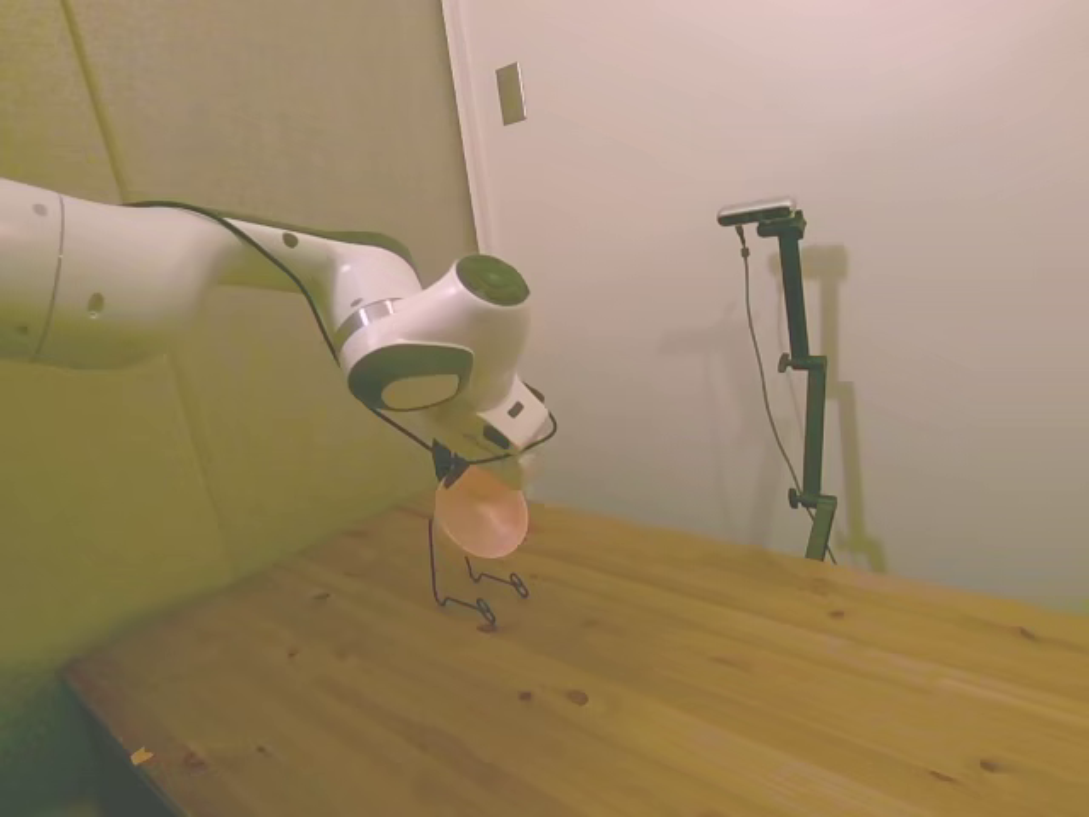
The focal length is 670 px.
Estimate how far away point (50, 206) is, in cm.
39.6
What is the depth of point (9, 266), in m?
0.373
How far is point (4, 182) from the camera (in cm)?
39.0
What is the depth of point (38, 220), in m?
0.386
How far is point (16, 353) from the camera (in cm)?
40.4
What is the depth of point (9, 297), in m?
0.376
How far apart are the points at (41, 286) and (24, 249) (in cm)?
2.2
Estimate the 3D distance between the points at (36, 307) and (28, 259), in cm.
2.7
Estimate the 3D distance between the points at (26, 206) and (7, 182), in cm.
2.4
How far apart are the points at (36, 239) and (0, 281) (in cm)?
3.1
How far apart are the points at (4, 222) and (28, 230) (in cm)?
1.1
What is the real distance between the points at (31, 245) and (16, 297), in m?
0.030
